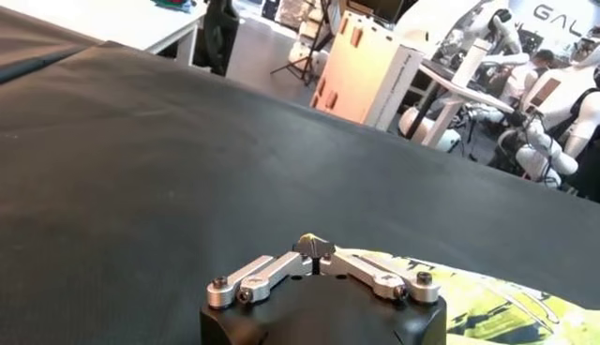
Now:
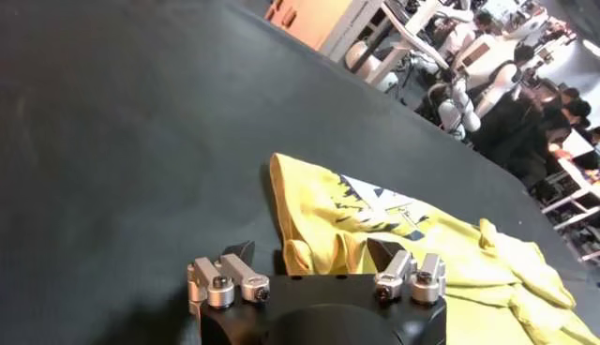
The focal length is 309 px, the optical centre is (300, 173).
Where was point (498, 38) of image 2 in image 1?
[567, 70]
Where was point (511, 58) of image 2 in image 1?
[593, 86]
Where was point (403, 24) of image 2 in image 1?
[449, 80]
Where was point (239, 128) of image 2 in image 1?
[246, 218]
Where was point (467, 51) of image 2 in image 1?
[533, 90]
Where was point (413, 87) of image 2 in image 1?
[481, 140]
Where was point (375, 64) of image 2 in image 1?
[429, 124]
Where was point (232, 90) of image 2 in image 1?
[241, 175]
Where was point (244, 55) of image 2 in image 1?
[260, 137]
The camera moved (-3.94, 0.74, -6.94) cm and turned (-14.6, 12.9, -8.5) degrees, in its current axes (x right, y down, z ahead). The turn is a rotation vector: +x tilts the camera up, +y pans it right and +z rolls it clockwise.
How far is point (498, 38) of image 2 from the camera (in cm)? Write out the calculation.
In image 1: (567, 70)
Lens distortion: small
Without the rotation = (567, 70) rotated by (14.6, -12.9, 8.5) degrees = (499, 34)
Shift in y = 34 - 38 = -4 px, too small to triangulate
Depth by eye ≈ 191.4 cm
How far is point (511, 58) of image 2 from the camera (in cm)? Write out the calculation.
In image 1: (593, 86)
Lens distortion: small
Without the rotation = (593, 86) rotated by (14.6, -12.9, 8.5) degrees = (513, 54)
Shift in y = 54 - 58 = -4 px, too small to triangulate
Depth by eye ≈ 187.1 cm
